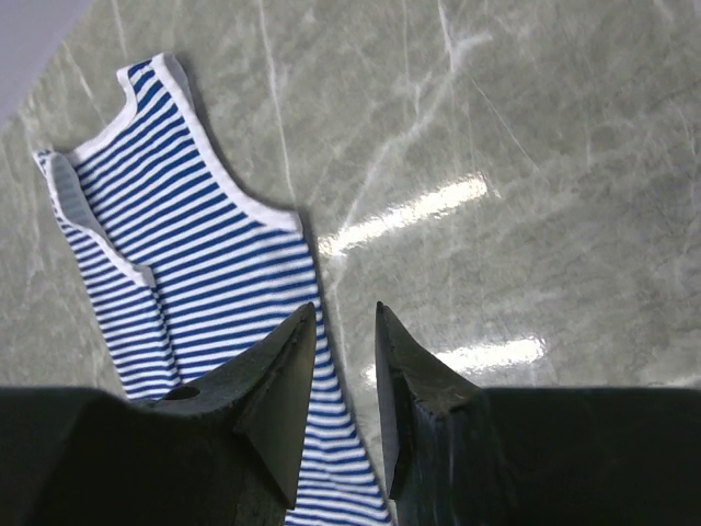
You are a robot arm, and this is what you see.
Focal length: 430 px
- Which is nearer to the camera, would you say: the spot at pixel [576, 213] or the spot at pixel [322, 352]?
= spot at pixel [576, 213]
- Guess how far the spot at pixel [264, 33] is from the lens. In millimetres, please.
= 272
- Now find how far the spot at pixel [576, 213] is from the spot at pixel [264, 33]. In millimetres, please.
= 215
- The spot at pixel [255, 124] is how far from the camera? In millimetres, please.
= 292
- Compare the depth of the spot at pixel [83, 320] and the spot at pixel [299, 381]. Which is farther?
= spot at pixel [83, 320]
